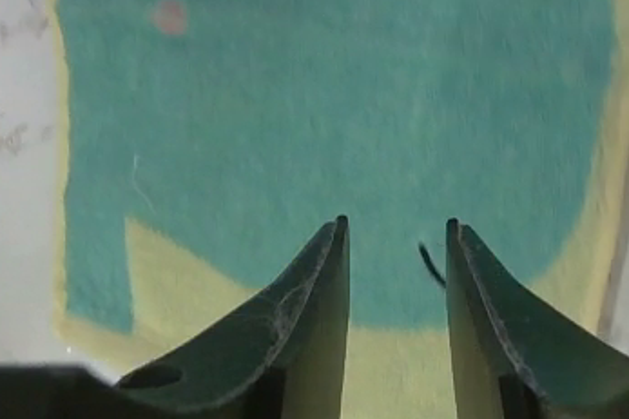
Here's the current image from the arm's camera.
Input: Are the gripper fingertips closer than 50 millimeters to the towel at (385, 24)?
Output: No
